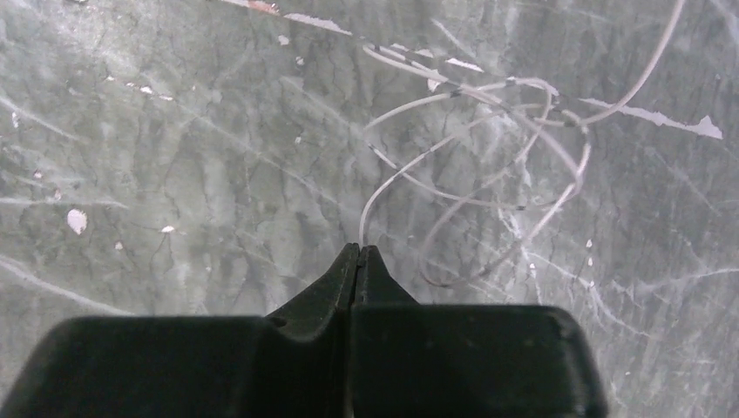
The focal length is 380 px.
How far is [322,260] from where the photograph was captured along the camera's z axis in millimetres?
159

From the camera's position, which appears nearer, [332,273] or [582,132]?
[332,273]

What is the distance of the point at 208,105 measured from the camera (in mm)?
135

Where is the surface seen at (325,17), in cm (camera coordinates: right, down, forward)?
(-1.9, -7.0, 13.9)

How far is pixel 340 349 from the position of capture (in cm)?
4.3

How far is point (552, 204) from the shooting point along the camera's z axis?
186 millimetres

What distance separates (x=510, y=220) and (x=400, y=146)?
0.07 m

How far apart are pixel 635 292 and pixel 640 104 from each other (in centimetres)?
10.6

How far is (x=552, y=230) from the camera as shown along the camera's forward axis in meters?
0.19

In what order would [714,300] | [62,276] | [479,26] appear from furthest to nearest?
[714,300] > [479,26] > [62,276]

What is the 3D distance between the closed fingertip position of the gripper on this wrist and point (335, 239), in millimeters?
16

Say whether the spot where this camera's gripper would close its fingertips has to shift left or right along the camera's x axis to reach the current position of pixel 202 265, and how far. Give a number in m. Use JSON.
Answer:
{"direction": "left", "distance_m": 0.062}

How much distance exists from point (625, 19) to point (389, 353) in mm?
209

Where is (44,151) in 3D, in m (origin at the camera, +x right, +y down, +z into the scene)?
(-0.110, -0.019, 0.124)

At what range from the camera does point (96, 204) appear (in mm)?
132

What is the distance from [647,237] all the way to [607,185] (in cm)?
4.6

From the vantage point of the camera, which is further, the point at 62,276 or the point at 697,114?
the point at 697,114

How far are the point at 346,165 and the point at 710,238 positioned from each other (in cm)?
22.6

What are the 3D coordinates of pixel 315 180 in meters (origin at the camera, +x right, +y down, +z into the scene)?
(-0.024, -0.011, 0.151)

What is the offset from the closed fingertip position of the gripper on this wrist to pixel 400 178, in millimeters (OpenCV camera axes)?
(16, -31, 12)

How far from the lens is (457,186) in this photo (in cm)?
16.9

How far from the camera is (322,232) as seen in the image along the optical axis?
0.16 meters

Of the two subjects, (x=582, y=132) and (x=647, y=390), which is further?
(x=647, y=390)

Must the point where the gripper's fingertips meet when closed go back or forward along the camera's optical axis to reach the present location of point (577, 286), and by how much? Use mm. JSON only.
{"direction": "forward", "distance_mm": 53}

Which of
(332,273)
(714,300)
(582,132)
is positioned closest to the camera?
(332,273)

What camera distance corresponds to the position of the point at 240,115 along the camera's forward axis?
0.454 ft
